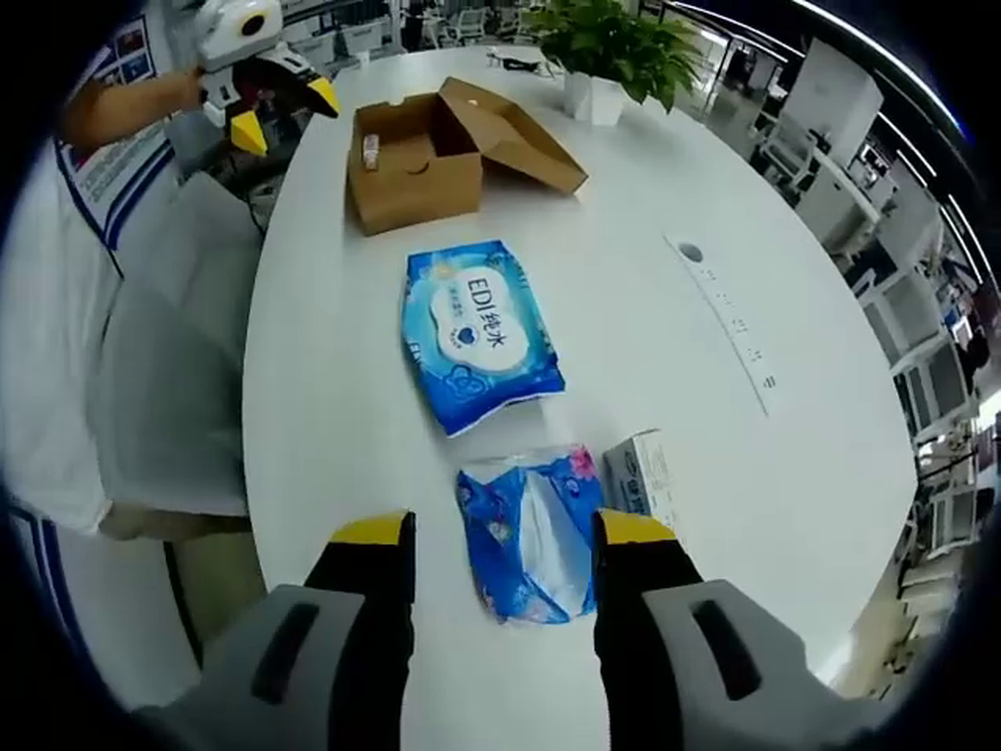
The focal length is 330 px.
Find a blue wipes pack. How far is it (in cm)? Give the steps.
Pixel: (474, 332)
Endpoints: (410, 353), (535, 304)
Span in pixels = sqrt((535 - 410)**2 + (353 - 304)**2) = 134 px
True span ~ 11.8 cm
Depth = focal length * true span / span in pixels = 330 * 11.8 / 134 = 29.1 cm
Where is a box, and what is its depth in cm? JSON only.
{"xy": [435, 136], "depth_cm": 49.1}
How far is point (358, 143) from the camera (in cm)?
41.3
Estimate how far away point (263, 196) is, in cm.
145.3
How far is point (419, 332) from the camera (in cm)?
28.1
